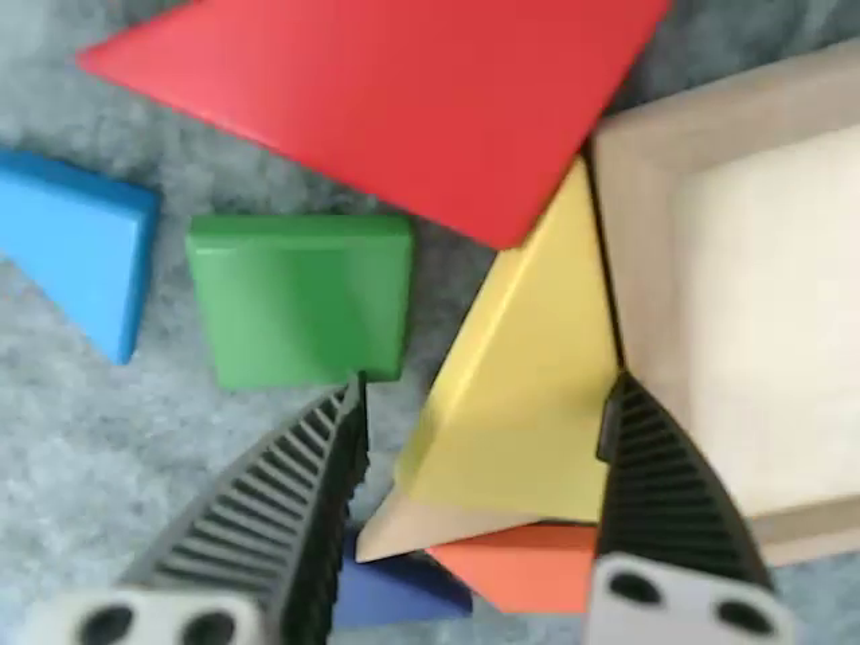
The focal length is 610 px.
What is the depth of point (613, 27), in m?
0.075
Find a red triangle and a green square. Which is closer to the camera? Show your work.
Red triangle: at (452, 108), depth ≈ 8.1 cm
Green square: at (303, 296), depth ≈ 10.4 cm
Depths: 8.1 < 10.4
Closer to the camera: red triangle
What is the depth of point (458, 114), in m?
0.081
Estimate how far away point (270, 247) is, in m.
0.098
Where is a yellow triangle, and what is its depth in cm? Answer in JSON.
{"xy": [503, 440], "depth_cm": 12.3}
